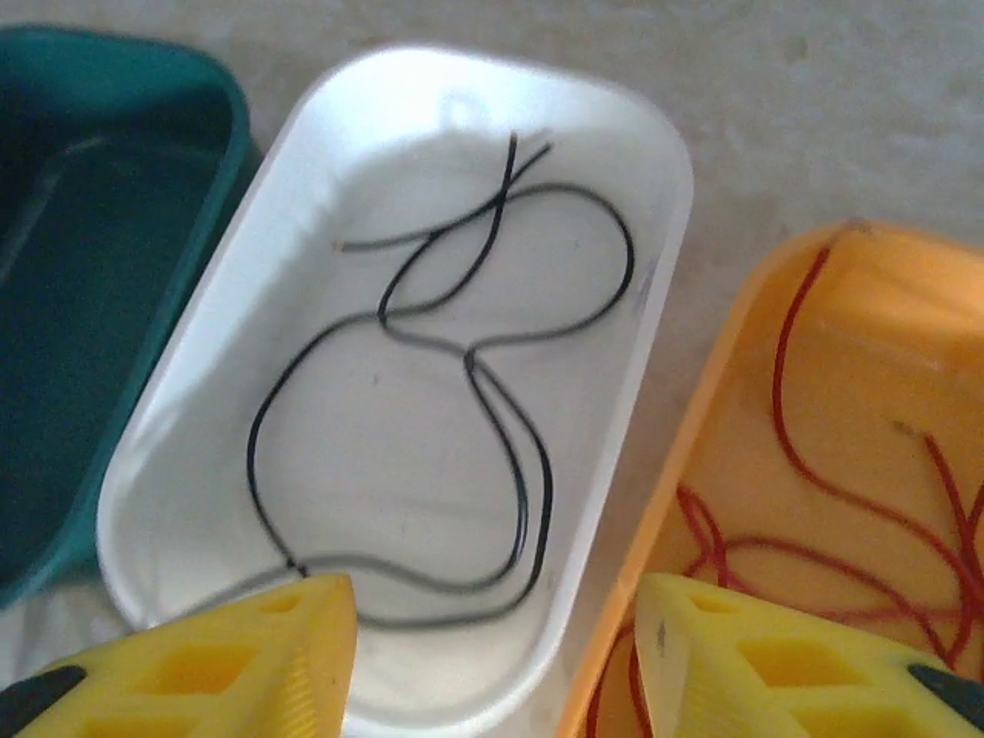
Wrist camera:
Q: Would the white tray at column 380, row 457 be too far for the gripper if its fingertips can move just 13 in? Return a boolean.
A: false
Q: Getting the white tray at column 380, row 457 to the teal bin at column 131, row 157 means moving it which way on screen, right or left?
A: left
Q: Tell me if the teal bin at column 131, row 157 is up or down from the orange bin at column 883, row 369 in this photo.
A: up
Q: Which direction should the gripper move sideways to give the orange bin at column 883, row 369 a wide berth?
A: left
